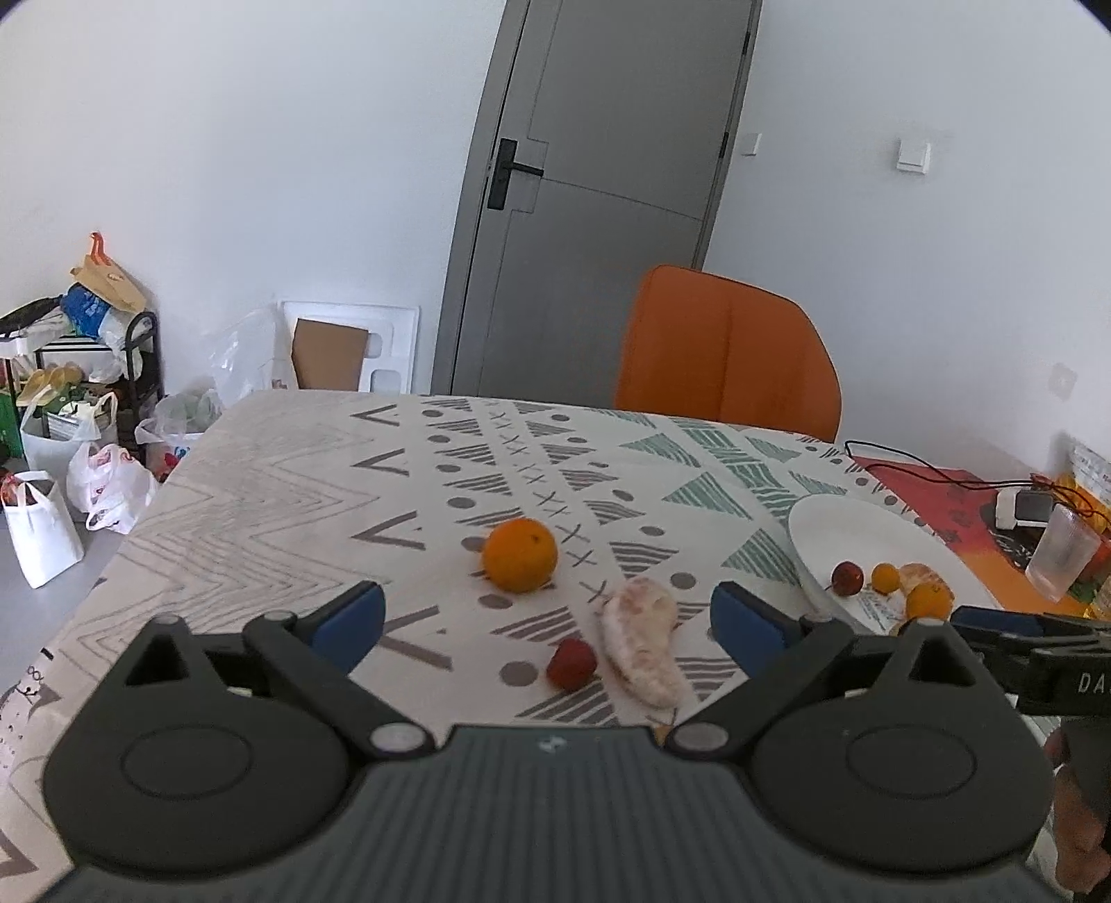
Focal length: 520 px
**Question:** Tell me the width of the round orange citrus fruit at (518, 553) in the real world. I need it in centimetres.
**Answer:** 4.2 centimeters

**Question:** Range to the pale pinkish peeled pomelo-like wedge (centimetres)?
**Answer:** 24.5 centimeters

**Question:** For the desk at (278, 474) and the small red berry-like fruit at (571, 664), whose distance to the camera is larger?
**Answer:** The desk

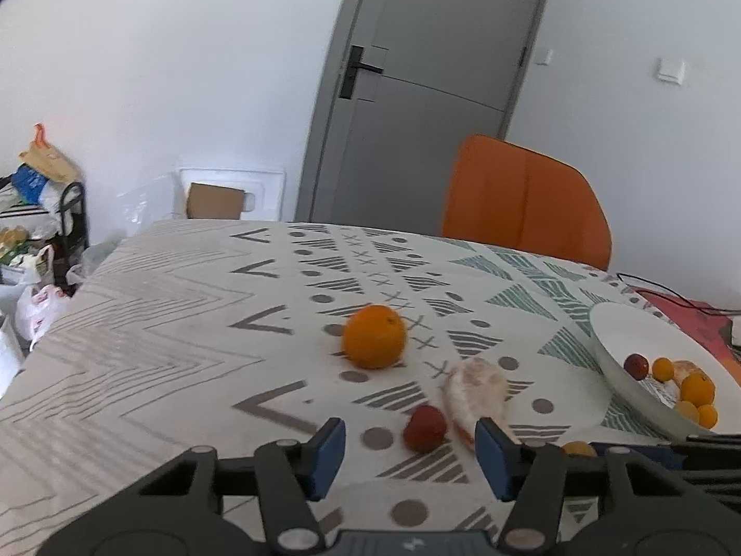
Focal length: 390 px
**Question:** Tell me the width of the orange in the real world. I need it in centimetres.
**Answer:** 4.1 centimeters

**Question:** Range to the orange (centimetres)?
**Answer:** 23.4 centimeters

**Question:** For the small red fruit and the table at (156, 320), whose distance to the camera is larger?
**Answer:** The table

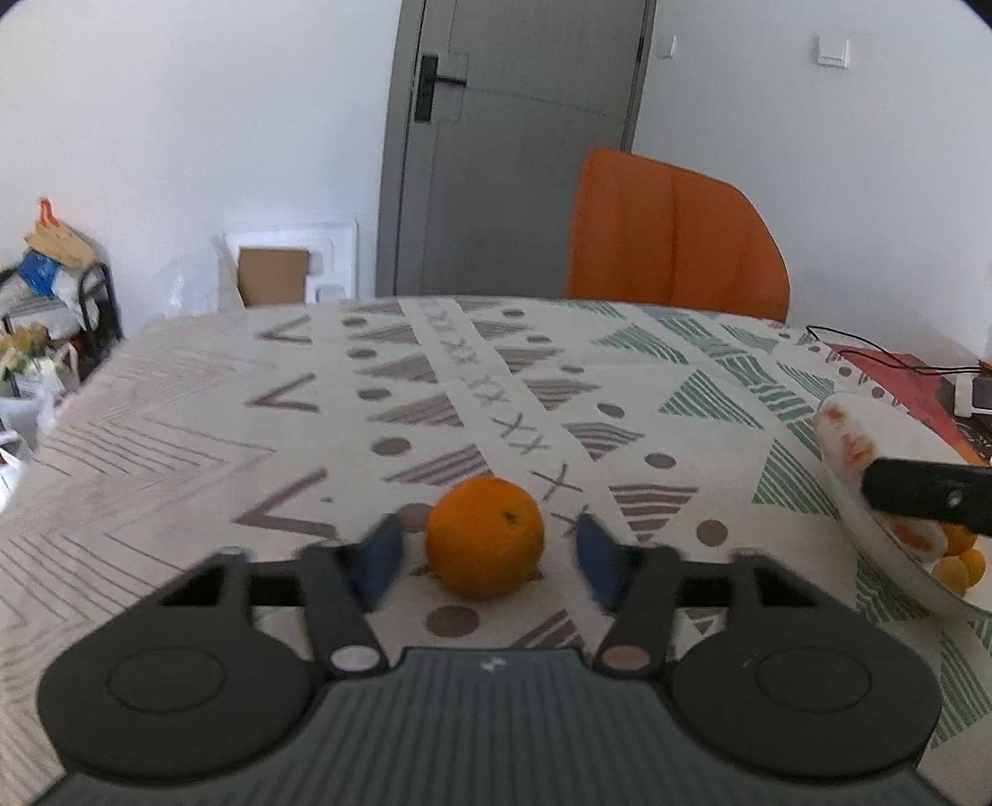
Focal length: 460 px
**Question:** Range to the orange (centimetres)?
**Answer:** 14.1 centimeters

**Question:** For the patterned tablecloth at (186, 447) and the grey door, whose distance to the camera is larger?
**Answer:** The grey door

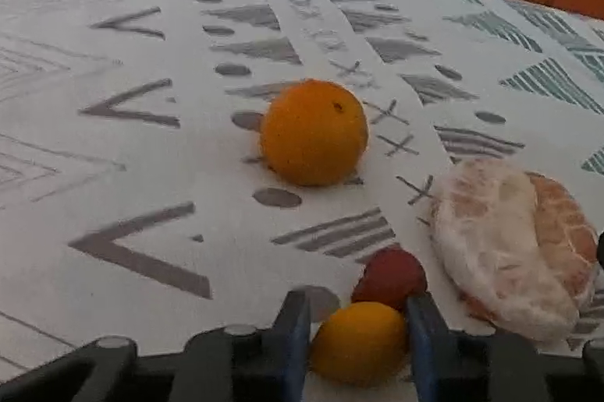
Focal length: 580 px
**Question:** Range to the whole orange (centimetres)?
**Answer:** 20.9 centimeters

**Question:** For the small orange kumquat and the red fruit, whose distance to the camera is larger?
**Answer:** The red fruit

